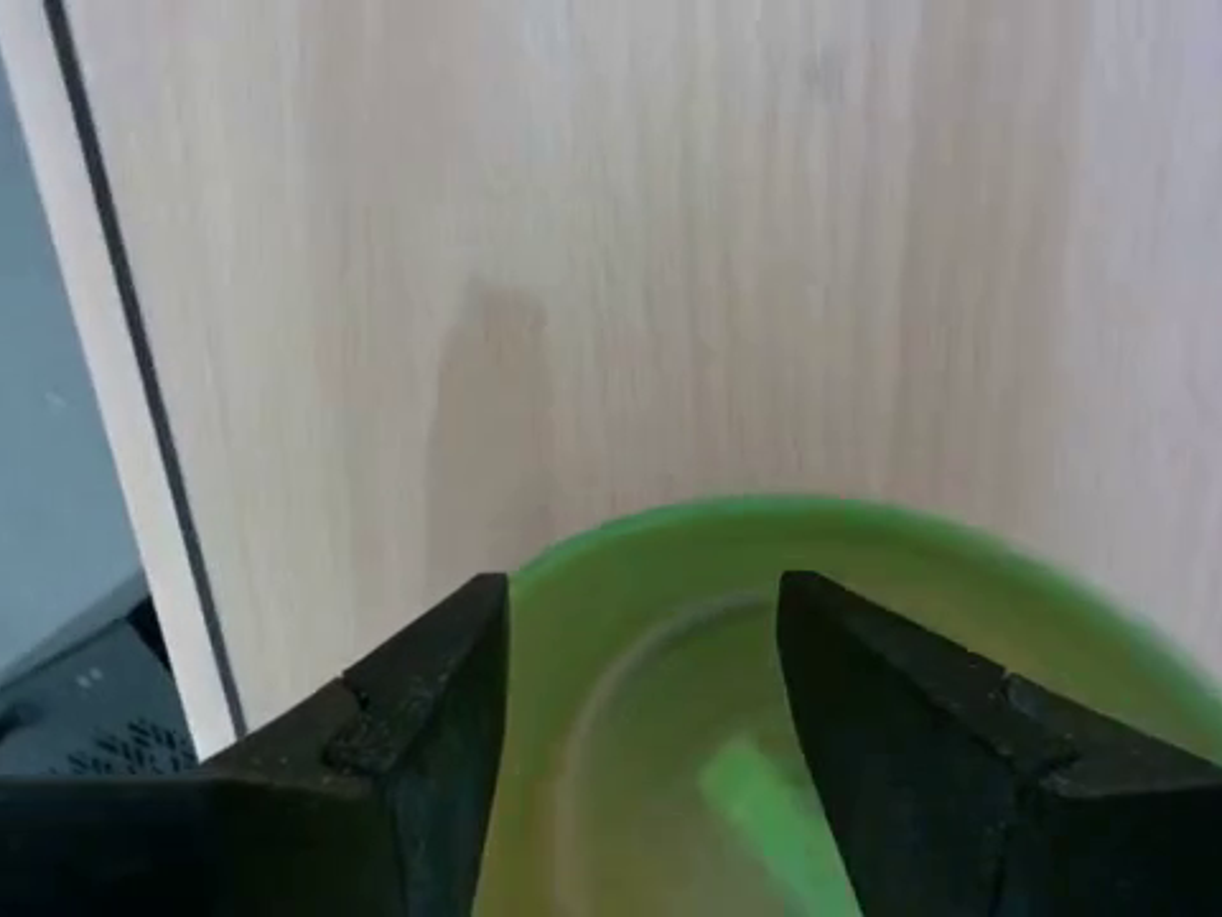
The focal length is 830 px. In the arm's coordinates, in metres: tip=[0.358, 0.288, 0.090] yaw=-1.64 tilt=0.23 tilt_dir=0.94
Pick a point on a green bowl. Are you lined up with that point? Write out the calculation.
Green bowl: pixel (658, 818)
Where the gripper would land: (668, 526)
Offset right in the image ≈ -0.001 m
Offset up in the image ≈ -0.062 m
Image right, in the arm's axes = (cos(yaw), sin(yaw)) = (cos(-1.64), sin(-1.64)) = (-0.069, -0.998)
Image up, in the arm's axes = (-sin(yaw), cos(yaw)) = (0.998, -0.069)
Move = offset right × image right + offset up × image up = -0.001 × (-0.069, -0.998) + (-0.062) × (0.998, -0.069) = (-0.062, 0.005) m
New position = tip + move = (0.358, 0.288) + (-0.062, 0.005) = (0.296, 0.293) m
Distance to move = √((-0.062)² + 0.005²) = 0.062 m
Lined up (within 0.02 m)? 0.062 ≥ 0.02, so no
